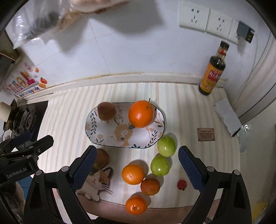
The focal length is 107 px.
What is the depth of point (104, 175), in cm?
30.7
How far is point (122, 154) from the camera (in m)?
0.332
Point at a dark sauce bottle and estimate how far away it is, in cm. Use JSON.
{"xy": [213, 72], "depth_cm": 27.5}
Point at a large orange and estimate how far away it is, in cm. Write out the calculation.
Position in the image: (141, 114)
Endpoints: (141, 100), (141, 128)
Size in the image = 128 - 100 = 28 px
Actual size ≈ 8.2 cm
Depth = focal length × actual size / size in the image = 107 × 8.2 / 28 = 31.3 cm
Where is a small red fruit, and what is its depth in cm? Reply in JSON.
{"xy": [182, 185], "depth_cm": 24.8}
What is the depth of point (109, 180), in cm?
29.7
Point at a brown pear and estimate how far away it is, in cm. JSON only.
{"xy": [106, 111], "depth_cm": 33.5}
